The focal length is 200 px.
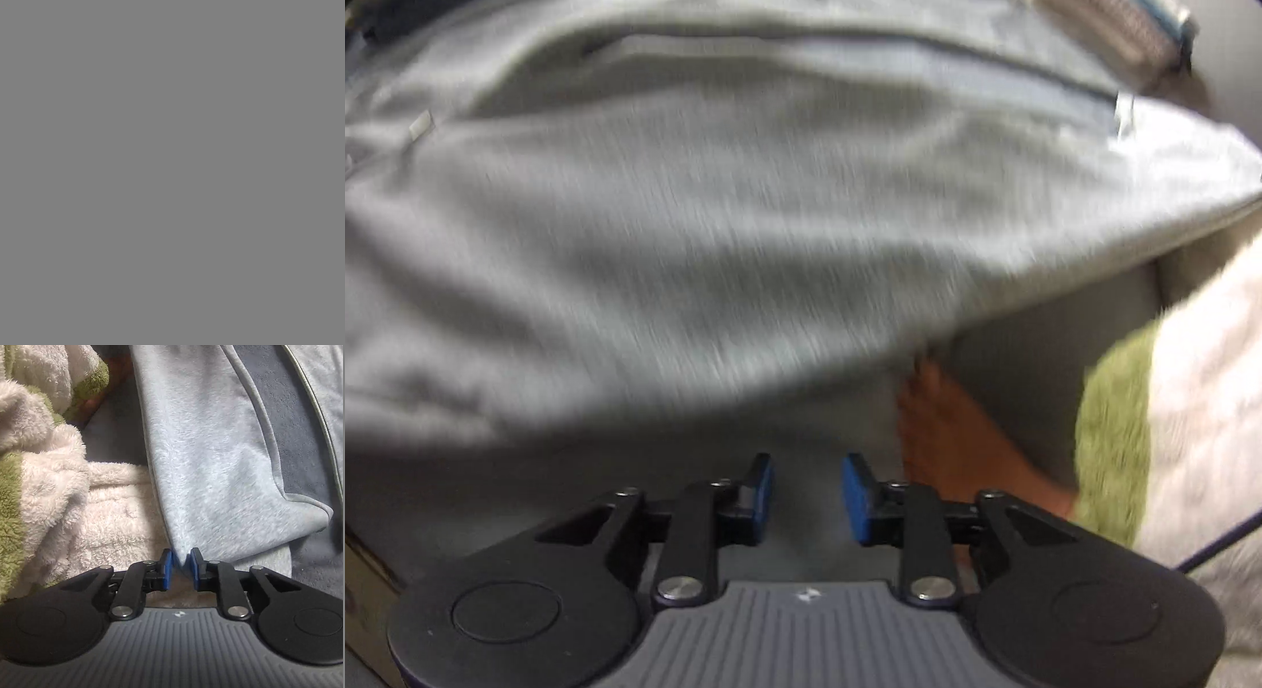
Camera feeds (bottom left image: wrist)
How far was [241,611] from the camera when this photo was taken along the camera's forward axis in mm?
60

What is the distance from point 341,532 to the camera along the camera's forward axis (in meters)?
0.256

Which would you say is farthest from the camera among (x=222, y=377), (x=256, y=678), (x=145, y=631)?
(x=222, y=377)

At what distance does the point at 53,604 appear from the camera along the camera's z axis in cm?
6.0

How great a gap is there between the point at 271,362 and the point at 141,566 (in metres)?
0.411

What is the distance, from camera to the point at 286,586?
0.244 feet

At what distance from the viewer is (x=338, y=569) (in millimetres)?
262

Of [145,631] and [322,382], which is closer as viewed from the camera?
[145,631]

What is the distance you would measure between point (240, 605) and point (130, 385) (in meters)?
0.389

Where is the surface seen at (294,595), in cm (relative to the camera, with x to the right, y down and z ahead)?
(4.8, 3.1, 6.2)

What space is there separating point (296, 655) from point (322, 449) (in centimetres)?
35.2

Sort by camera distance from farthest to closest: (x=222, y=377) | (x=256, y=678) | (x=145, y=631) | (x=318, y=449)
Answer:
(x=318, y=449), (x=222, y=377), (x=145, y=631), (x=256, y=678)

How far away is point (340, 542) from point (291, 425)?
229mm

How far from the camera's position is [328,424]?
0.807ft

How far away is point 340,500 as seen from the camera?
0.253m

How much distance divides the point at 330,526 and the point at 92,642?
0.370 metres

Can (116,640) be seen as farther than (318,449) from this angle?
No

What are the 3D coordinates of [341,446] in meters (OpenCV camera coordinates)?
(0.310, -0.130, 0.244)

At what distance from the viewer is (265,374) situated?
26.0cm

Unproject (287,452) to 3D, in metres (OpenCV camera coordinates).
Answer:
(0.189, -0.106, 0.271)

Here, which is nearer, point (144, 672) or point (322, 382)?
point (144, 672)

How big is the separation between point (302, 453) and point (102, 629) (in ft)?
1.149

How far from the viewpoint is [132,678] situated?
3.6 cm
